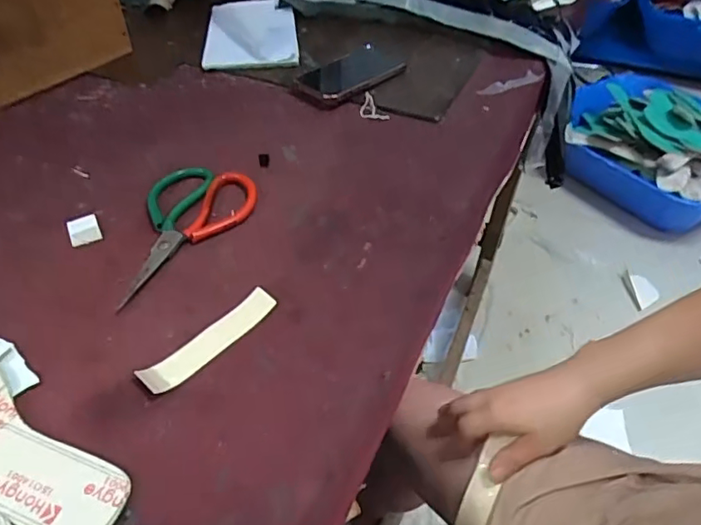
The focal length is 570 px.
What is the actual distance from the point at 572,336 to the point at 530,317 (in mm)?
104

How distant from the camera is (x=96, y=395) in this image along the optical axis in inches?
16.04

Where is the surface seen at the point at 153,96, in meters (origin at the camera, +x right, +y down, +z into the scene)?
(-0.250, -0.211, 0.709)

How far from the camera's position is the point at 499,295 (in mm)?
1317

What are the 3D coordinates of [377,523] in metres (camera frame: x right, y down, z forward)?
(0.041, 0.413, 0.897)

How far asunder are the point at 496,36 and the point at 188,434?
2.236 feet

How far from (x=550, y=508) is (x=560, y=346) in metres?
0.94

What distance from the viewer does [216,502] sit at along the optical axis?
0.35m

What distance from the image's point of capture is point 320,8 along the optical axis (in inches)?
34.83

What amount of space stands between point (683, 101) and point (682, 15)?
1.968 feet

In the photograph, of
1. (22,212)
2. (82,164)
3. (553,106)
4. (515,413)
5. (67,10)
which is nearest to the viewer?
(515,413)

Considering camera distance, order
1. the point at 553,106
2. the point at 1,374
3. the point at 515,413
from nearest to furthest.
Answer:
the point at 1,374
the point at 515,413
the point at 553,106

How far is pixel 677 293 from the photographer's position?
144.9 centimetres

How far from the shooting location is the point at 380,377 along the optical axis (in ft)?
1.42

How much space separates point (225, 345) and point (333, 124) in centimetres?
34.6

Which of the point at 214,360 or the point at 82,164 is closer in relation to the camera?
the point at 214,360

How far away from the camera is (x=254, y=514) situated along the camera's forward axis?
350 millimetres

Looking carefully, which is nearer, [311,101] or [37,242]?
[37,242]

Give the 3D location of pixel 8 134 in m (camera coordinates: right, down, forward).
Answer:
(-0.394, -0.148, 0.637)

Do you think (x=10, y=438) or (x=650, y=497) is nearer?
(x=10, y=438)

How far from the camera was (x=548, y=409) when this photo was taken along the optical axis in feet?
1.54

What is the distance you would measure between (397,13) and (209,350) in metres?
0.63

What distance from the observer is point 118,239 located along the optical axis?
0.53 metres
